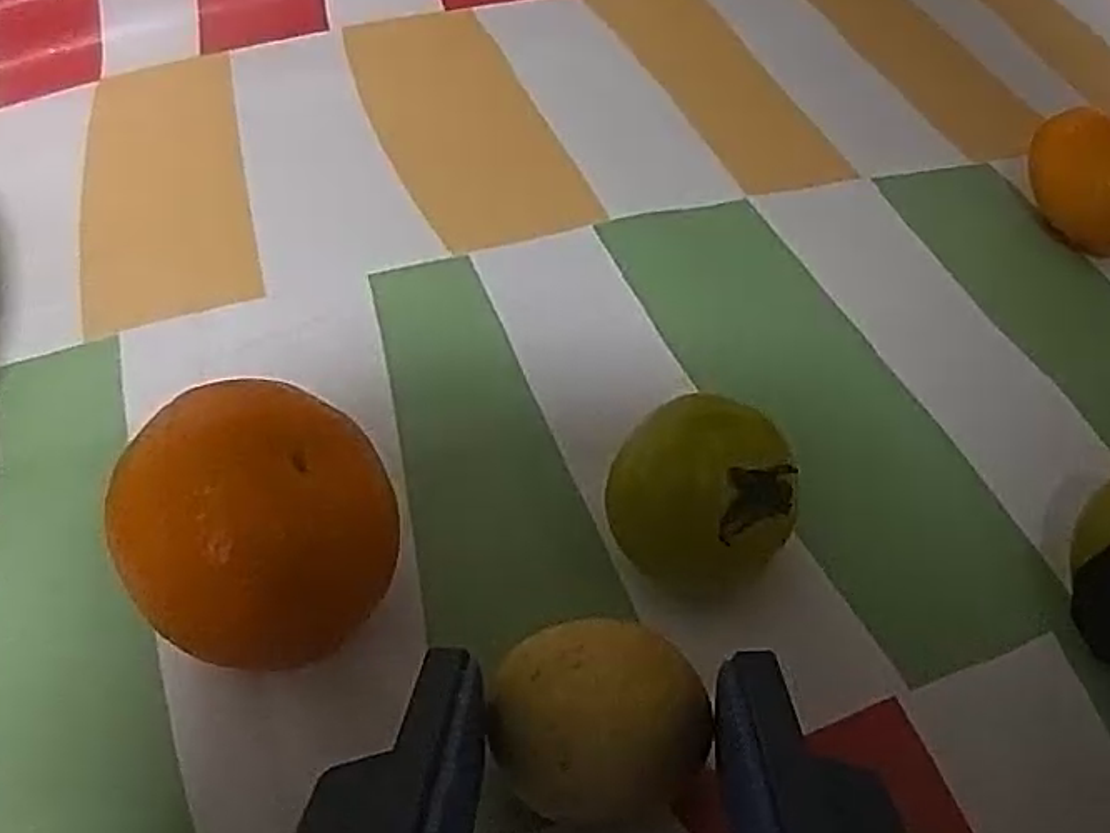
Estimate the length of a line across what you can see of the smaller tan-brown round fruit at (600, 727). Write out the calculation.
Physical size ≈ 2.5 cm
Opposite edges: (600, 618), (600, 822)
Size in pixels = 822 - 618 = 204 px
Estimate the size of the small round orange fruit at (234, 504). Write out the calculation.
Physical size ≈ 3.8 cm
Opposite edges: (150, 420), (358, 628)
Size in pixels = √((358 - 150)² + (628 - 420)²) = 294 px
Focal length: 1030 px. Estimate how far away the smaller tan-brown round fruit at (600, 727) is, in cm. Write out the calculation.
Distance = focal length · physical size / size in pixels = 1030 · 2.5 / 204 = 12.6 cm
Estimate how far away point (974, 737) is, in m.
0.138
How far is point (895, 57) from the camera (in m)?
0.274
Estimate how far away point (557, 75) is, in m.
0.251
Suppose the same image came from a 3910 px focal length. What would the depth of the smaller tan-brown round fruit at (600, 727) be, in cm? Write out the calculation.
Distance = focal length · physical size / size in pixels = 3910 · 2.5 / 204 = 47.9 cm
